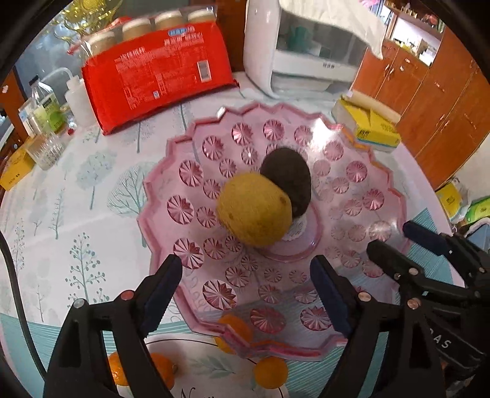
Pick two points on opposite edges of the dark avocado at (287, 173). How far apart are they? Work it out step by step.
True size: about 7.0 cm
Edge pixels: (271, 151), (309, 203)
Size in the image = sqrt((309 - 271)^2 + (203 - 151)^2) = 64 px
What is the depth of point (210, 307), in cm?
11.8
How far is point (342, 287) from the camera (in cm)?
7.7
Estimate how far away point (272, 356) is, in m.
0.136
